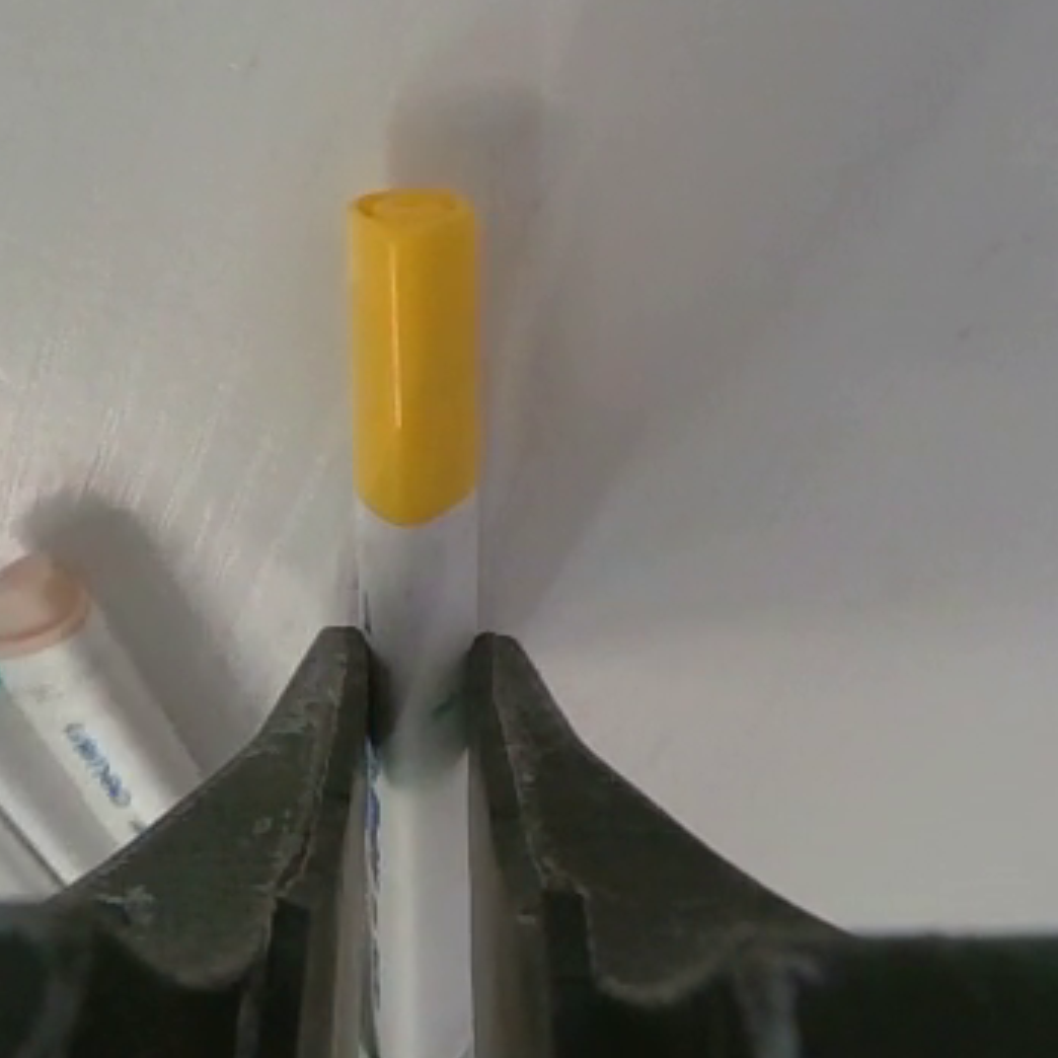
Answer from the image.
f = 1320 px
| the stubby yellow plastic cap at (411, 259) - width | 0.5 inches |
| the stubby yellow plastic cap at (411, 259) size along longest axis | 1.3 inches |
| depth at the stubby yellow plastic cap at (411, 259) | 4.6 inches |
